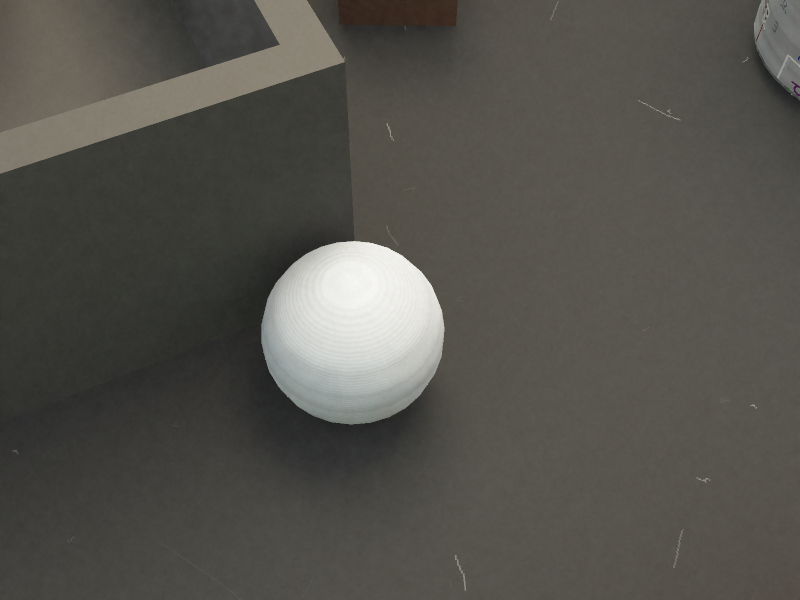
Is the ball near (352,332) located more distant from the camera compared to point (789,305)?
(1) Yes
(2) No

(2) No

Which of these two is further from the camera: point (420,203), point (301,102)?
(1) point (301,102)
(2) point (420,203)

(2) point (420,203)

Camera-to-point (116,238) range?
(1) 7.5 inches
(2) 10.9 inches

(1) 7.5 inches

How far is point (328,137) from where the picture was taken?
(1) 14.8 inches
(2) 3.9 inches
(3) 7.6 inches

(3) 7.6 inches

